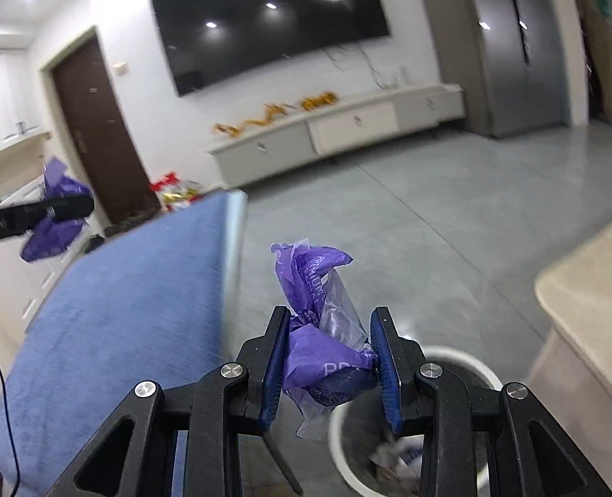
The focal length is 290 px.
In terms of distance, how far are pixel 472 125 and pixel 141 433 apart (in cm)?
229.8

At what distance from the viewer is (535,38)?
115.3 cm

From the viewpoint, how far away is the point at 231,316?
0.302 meters

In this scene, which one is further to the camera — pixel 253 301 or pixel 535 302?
pixel 253 301

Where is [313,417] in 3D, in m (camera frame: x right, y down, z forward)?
(0.002, 0.069, 0.105)

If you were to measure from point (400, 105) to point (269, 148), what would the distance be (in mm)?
906

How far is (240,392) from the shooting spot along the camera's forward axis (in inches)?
2.89

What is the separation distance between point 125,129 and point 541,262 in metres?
3.144

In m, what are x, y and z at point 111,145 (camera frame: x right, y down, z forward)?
(-1.940, -0.980, 2.278)

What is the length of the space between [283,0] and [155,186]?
5.102ft

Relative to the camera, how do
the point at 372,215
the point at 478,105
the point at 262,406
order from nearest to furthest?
1. the point at 262,406
2. the point at 372,215
3. the point at 478,105

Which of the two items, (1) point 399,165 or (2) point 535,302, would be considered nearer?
(2) point 535,302

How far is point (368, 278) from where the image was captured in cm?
93.4

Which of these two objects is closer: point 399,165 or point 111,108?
point 399,165

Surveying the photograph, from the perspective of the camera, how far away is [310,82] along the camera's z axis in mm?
1783

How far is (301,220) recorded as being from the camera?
4.612 feet

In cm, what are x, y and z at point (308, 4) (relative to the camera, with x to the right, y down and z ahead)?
(-2.5, -161.4, 143.2)

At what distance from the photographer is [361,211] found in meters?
1.309

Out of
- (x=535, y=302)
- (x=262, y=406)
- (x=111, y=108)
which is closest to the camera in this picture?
(x=262, y=406)

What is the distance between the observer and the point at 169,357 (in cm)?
25.8

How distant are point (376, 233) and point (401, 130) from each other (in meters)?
1.058

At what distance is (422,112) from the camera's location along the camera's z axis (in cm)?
172.6

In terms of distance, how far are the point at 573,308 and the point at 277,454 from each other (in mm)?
622
